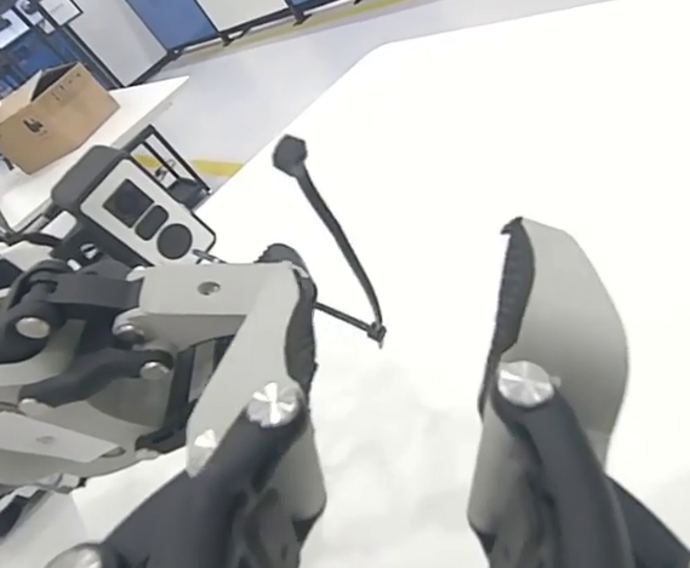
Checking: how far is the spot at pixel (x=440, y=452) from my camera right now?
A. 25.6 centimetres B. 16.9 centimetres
A.
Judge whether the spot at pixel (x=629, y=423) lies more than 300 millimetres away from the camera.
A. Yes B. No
B.
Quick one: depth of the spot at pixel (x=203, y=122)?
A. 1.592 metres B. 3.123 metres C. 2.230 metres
B.
